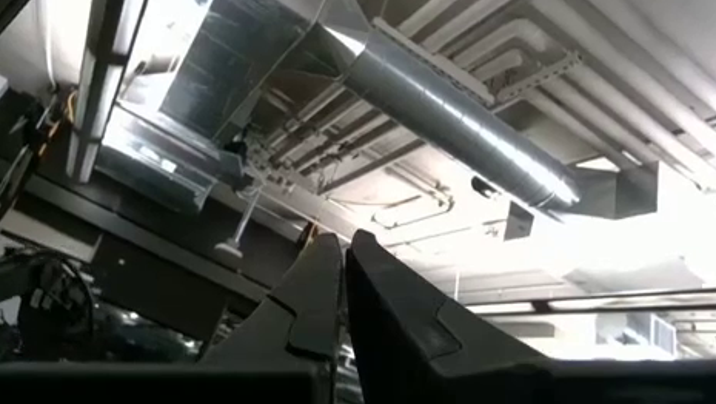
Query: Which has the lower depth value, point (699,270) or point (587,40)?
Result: point (587,40)
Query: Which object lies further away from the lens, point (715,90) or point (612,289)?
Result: point (612,289)
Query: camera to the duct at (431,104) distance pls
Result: 2.57 metres
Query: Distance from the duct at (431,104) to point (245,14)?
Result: 1.03 metres
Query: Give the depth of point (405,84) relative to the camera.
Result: 2.50 metres
